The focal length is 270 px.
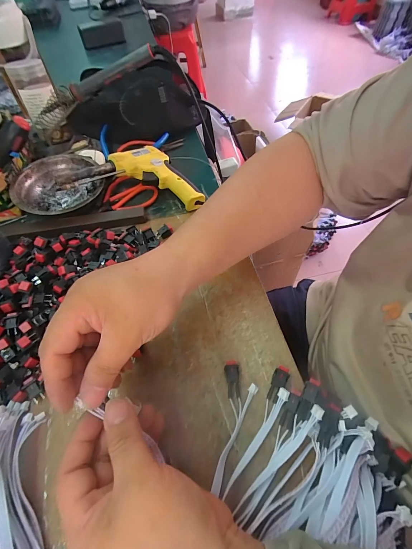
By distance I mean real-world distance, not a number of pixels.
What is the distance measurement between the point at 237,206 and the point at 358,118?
0.133 meters

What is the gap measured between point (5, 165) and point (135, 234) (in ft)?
0.682

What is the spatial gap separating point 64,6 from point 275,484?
1586 millimetres

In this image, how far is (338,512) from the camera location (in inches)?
7.80

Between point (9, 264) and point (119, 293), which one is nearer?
point (119, 293)

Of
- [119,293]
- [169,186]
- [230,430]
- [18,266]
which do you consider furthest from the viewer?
[169,186]

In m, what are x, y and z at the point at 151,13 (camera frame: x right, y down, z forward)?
(-0.242, -1.167, 1.214)

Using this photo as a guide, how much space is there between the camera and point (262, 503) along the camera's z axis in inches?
8.24

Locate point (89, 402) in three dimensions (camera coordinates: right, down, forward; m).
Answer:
(-0.083, 0.091, 0.193)

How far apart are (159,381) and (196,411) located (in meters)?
0.046

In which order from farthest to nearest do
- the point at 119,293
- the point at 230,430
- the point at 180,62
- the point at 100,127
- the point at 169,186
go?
1. the point at 180,62
2. the point at 100,127
3. the point at 169,186
4. the point at 230,430
5. the point at 119,293

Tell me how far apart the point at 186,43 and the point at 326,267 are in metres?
1.630

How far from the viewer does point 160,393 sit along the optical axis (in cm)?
26.5

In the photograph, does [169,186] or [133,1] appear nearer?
[169,186]

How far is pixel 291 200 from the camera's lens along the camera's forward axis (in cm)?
28.0

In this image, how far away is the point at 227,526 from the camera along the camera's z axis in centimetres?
17.0

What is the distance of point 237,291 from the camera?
32.6 cm

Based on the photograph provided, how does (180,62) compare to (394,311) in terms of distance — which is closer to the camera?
(394,311)

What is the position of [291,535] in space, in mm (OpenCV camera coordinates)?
(56, 172, 179)

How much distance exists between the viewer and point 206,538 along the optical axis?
0.483ft

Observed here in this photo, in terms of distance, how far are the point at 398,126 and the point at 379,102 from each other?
0.031 metres

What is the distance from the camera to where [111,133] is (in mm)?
502

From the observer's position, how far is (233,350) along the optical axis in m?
0.287
